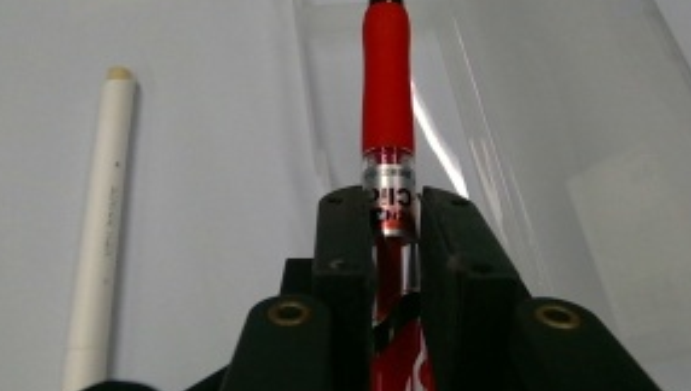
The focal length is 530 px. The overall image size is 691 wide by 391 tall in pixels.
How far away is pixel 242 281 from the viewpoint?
20.0cm

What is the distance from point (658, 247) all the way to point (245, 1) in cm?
20.8

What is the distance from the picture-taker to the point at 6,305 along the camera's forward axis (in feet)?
0.628

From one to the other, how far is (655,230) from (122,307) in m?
0.182

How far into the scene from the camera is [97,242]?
0.192 metres

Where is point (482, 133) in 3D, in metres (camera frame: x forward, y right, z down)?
(0.233, 0.060, -0.027)

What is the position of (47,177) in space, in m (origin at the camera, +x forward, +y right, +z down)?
(0.213, -0.123, -0.007)

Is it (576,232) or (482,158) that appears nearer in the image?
(576,232)

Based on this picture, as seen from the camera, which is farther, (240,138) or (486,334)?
(240,138)

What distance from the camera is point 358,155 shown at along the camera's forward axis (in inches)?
8.84

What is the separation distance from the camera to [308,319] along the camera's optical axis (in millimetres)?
68

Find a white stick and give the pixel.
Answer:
(105, 216)

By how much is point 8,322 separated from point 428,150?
0.579ft

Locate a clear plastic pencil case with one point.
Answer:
(602, 143)

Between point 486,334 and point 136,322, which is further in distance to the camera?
point 136,322

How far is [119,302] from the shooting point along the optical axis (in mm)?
194

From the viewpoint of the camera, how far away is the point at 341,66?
24.4 centimetres

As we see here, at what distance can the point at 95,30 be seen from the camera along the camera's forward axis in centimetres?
24.6

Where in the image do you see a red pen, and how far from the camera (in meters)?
(387,83), 0.108 meters
